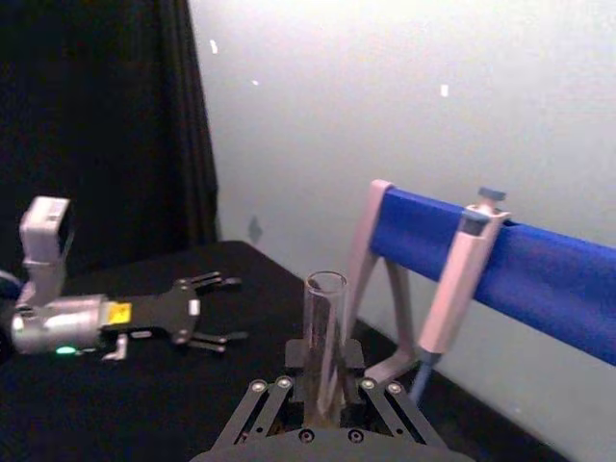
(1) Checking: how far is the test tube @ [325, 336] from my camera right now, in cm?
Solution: 13.9 cm
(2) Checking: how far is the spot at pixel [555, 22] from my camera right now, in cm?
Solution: 32.3 cm
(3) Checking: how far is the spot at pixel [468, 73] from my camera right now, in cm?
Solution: 39.4 cm
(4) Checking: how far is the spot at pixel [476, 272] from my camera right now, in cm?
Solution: 28.9 cm
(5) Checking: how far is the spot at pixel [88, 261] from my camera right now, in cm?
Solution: 89.8 cm
